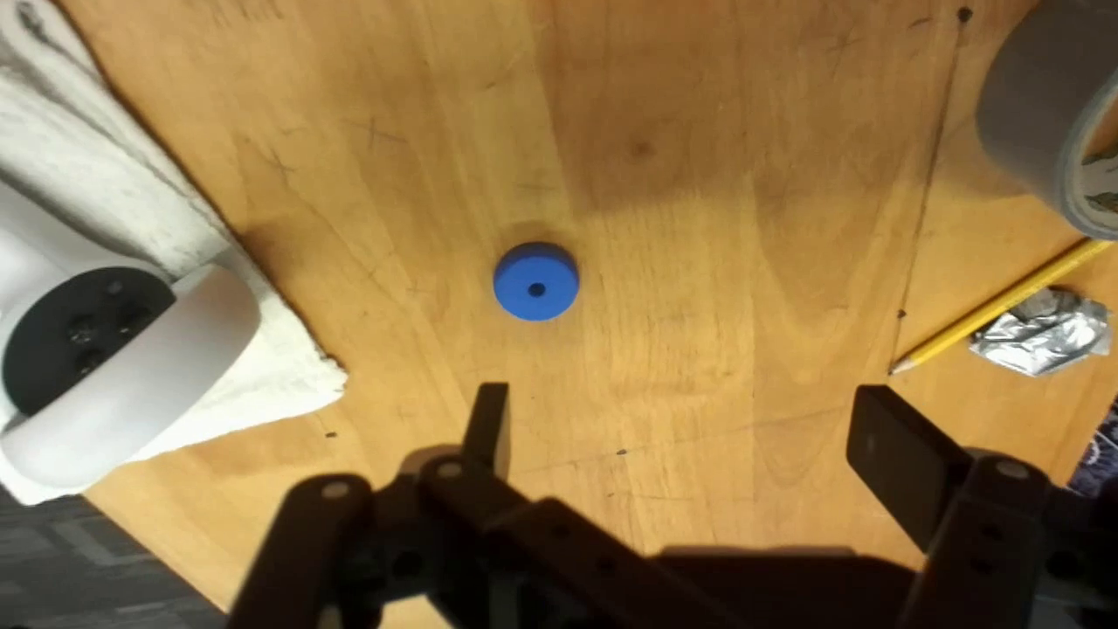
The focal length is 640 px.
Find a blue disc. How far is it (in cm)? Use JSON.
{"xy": [537, 272], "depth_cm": 27.2}
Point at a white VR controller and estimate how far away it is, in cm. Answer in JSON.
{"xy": [172, 326], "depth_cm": 20.2}
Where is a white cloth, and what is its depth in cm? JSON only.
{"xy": [83, 160], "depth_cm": 22.1}
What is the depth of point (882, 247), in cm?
29.4
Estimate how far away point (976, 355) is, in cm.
34.7
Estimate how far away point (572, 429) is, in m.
0.36
